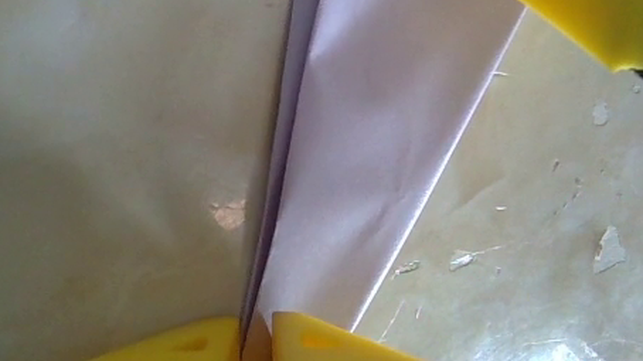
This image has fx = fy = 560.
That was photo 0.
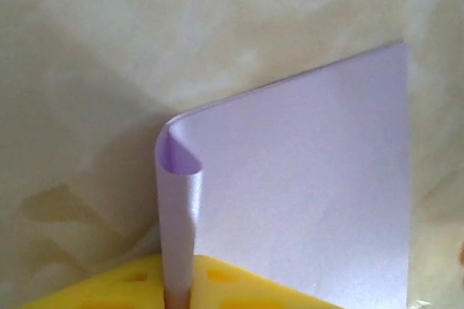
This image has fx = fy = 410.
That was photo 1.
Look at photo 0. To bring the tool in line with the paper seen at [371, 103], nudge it right.
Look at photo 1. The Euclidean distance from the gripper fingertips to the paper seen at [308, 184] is 4 centimeters.
